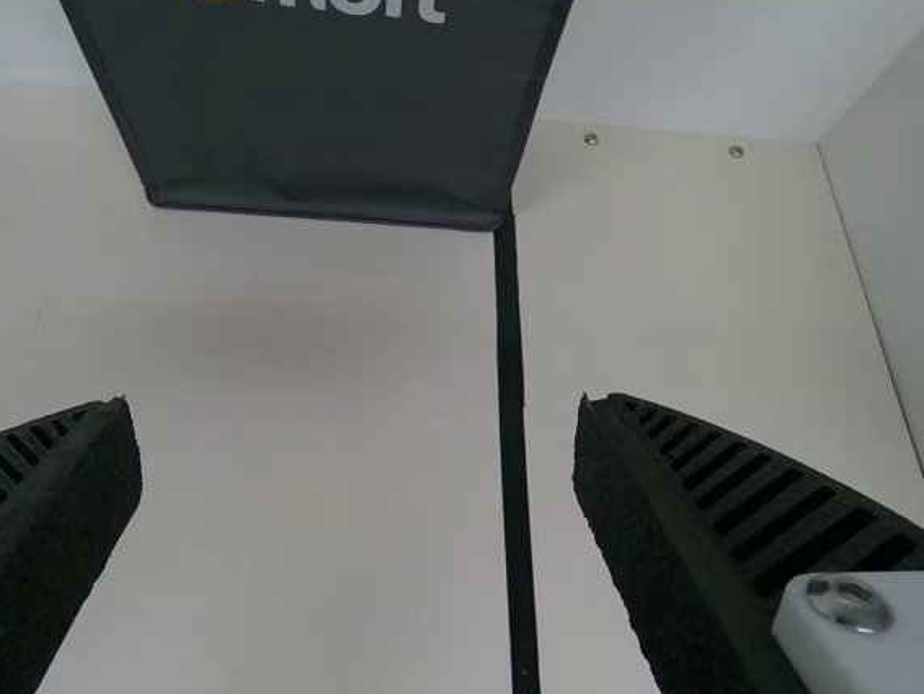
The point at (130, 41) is 6.1 inches above the table.
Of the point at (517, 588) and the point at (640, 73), the point at (640, 73) is higher.
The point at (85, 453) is 13.4 inches above the table.
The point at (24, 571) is 13.8 inches above the table.
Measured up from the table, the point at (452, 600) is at 0.0 inches.
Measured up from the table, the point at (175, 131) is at 3.3 inches.
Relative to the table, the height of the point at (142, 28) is 6.5 inches.
